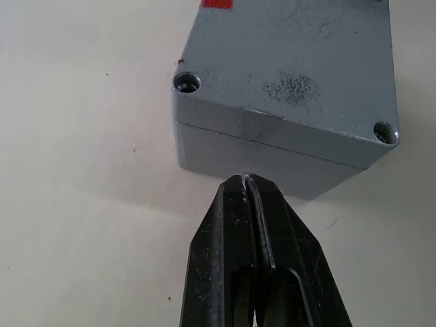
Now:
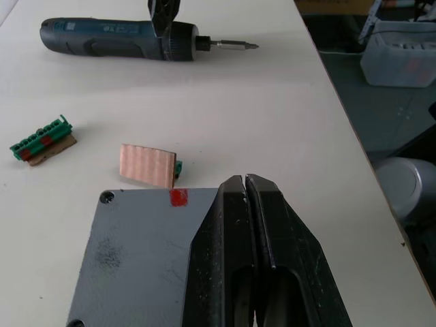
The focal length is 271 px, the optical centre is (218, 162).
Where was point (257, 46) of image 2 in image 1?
out of view
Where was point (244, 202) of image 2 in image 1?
on the gripper
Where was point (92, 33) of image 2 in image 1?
out of view
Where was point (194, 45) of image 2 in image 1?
out of view
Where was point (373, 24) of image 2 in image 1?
out of view
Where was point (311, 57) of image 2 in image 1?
out of view
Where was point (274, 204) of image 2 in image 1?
on the gripper
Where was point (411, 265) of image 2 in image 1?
out of view
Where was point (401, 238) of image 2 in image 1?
out of view
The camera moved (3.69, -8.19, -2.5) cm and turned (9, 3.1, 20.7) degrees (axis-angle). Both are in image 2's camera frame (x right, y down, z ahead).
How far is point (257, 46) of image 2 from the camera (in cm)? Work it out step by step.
Match in image 1: out of view, so can't triangulate
Estimated depth ≈ 31.7 cm
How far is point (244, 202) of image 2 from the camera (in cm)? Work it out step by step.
Match in image 1: it moves with the camera, so can't triangulate
Estimated depth ≈ 7.2 cm
